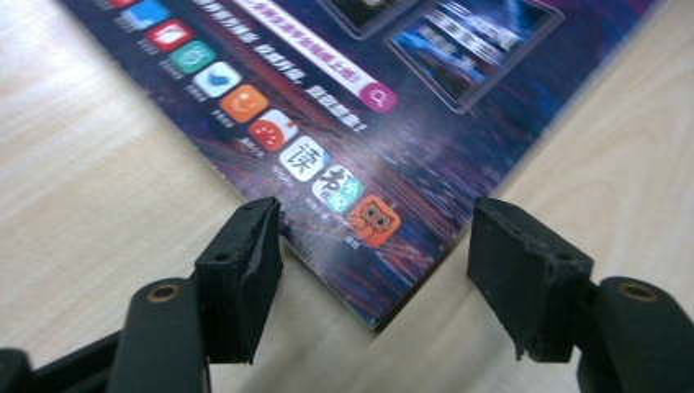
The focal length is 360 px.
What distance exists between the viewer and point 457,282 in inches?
4.97

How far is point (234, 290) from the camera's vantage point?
2.74 inches

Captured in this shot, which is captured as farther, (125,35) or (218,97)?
(125,35)

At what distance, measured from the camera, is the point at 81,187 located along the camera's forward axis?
14.2cm

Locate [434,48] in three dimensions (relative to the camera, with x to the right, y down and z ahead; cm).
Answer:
(3.9, -6.6, 15.7)

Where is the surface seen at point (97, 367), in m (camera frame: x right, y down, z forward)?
(-0.043, 0.030, 0.061)

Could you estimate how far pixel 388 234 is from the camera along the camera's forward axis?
0.112 meters

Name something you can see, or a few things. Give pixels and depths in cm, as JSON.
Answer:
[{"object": "poster", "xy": [369, 105], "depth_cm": 13.6}]

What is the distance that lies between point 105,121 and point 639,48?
0.260m

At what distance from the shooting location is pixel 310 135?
0.422 ft

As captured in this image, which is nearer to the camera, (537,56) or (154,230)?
(154,230)

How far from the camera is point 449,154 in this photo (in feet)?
0.420

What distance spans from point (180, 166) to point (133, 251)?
0.125ft

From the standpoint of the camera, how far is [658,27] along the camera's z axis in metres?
0.186

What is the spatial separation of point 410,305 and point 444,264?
0.071ft

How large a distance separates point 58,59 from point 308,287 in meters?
0.162

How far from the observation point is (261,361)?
12.1 cm

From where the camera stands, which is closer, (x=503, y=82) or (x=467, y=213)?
(x=467, y=213)
